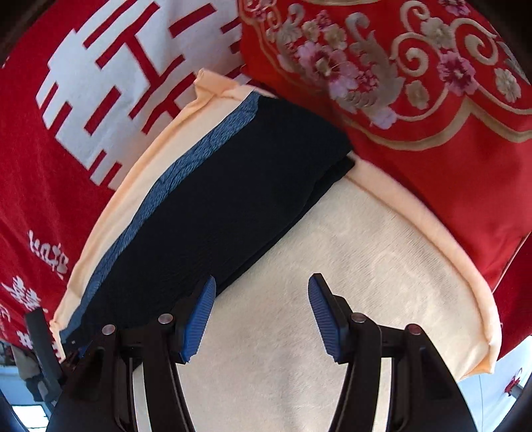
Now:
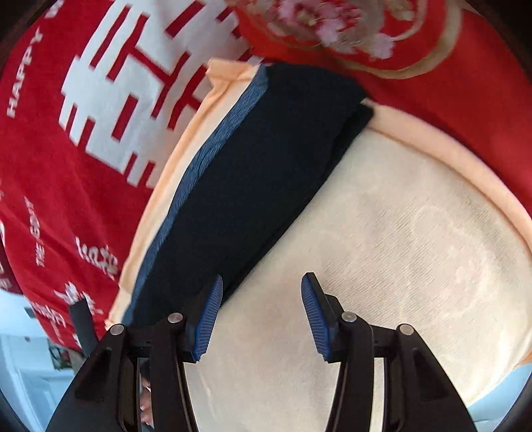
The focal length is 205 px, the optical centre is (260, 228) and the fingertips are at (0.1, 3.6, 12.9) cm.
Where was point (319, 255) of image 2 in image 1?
[288, 285]
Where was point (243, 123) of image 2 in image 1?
[225, 145]
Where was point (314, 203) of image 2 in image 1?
[286, 239]
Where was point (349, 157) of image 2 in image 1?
[324, 201]
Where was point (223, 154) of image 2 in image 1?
[198, 174]
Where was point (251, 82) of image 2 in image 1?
[239, 105]
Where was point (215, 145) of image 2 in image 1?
[192, 162]
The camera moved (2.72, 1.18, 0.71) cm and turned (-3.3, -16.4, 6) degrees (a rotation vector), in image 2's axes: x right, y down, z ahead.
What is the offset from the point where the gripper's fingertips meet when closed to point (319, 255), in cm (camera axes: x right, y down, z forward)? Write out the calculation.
Same point in image 1: (288, 285)
Lens distortion: small
With the camera's turn undone = (288, 285) rotated by (3.3, 16.4, -6) degrees = (357, 270)
Disparity in x = 357 - 319 = 38 px
Pixels from centre = 357 - 260 = 97 px
Depth = (focal length · move right - pixels from centre · move ahead) / disparity = (205 · 2.72 - 97 · 0.71) / 38 = (557.6 - 68.87) / 38 = 488.73 / 38 = 12.9 cm
Right of the camera ≈ 3.9 cm
Down from the camera ≈ 1.7 cm
From the fingertips = (right, down, depth) - fingertips = (3.9, 1.7, 12.9) - (0.1, 3.6, 12.9) = (3.8, -1.9, 0.0) cm
Is that point where the fingertips would close? no
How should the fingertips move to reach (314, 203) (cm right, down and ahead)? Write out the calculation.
Same point in image 1: (286, 239)
Lens distortion: small
With the camera's turn undone = (286, 239) rotated by (3.3, 16.4, -6) degrees = (350, 221)
Disparity in x = 350 - 314 = 36 px
Pixels from centre = 350 - 260 = 90 px
Depth = (focal length · move right - pixels from centre · move ahead) / disparity = (205 · 2.72 - 90 · 0.71) / 36 = (557.6 - 63.9) / 36 = 493.7 / 36 = 13.7 cm
Right of the camera ≈ 3.7 cm
Down from the camera ≈ -1.8 cm
From the fingertips = (right, down, depth) - fingertips = (3.7, -1.8, 13.7) - (0.1, 3.6, 12.9) = (3.6, -5.4, 0.8) cm
Is that point where the fingertips would close? no
